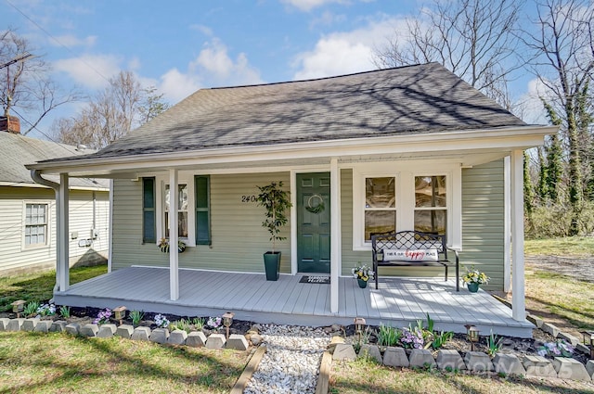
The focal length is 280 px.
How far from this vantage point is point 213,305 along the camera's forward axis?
3906 mm

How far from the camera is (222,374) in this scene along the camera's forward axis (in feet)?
8.84

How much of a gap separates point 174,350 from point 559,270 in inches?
315

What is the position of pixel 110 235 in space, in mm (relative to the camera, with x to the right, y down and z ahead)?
(-4180, 855, 6340)

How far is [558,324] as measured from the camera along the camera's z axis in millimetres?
3666

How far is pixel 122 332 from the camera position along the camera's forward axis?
11.3 feet

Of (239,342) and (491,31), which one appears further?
(491,31)

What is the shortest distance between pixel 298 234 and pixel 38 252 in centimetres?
759

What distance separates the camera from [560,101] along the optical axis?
11453 millimetres

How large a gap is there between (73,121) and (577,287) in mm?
23273

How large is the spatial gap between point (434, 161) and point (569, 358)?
297 centimetres

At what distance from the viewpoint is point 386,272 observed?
200 inches

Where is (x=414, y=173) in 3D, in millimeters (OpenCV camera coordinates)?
(2056, -406, 4941)

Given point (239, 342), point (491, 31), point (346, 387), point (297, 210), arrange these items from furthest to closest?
1. point (491, 31)
2. point (297, 210)
3. point (239, 342)
4. point (346, 387)

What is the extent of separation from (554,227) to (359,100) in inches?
407

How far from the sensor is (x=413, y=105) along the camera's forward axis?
14.8 ft

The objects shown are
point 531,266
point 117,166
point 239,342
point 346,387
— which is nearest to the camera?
point 346,387

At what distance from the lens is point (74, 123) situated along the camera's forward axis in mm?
17297

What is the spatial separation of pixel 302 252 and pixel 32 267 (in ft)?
24.8

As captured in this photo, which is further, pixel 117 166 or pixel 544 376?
pixel 117 166

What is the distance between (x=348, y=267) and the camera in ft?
16.9

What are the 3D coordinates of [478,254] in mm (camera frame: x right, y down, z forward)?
(3074, 975, 4781)

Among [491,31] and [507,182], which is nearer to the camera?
[507,182]
